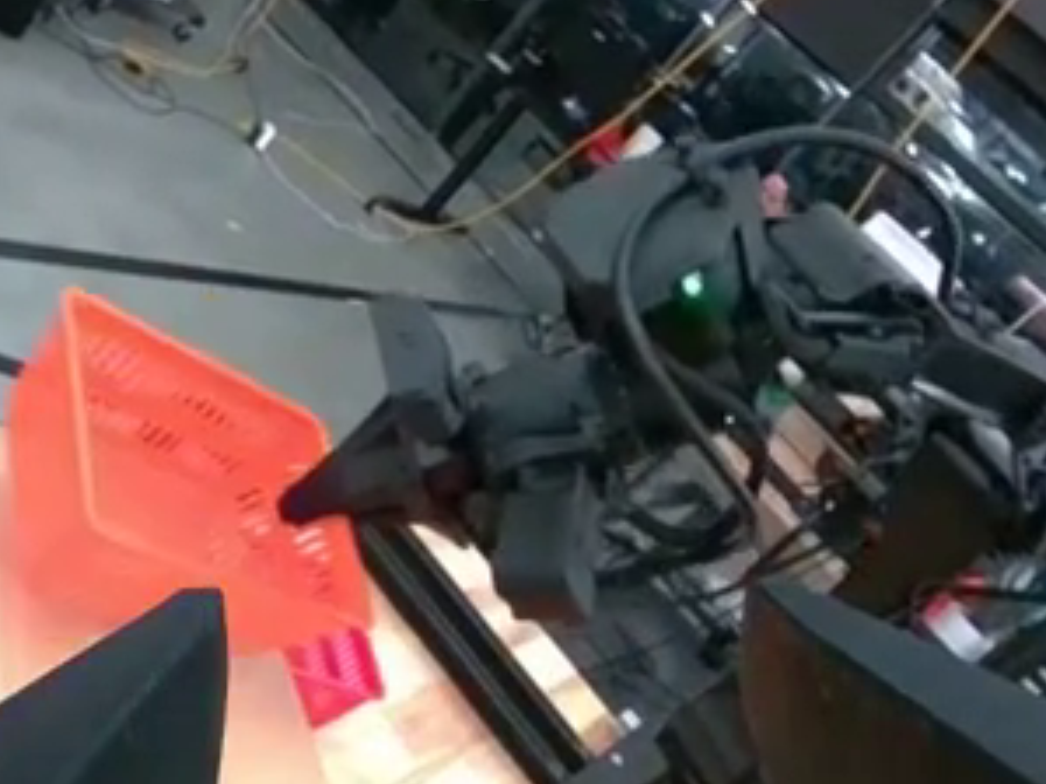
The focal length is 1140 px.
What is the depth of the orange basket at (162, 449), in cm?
48.4
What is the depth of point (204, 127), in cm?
423.3
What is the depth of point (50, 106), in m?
3.48
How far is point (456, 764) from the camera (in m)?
0.80
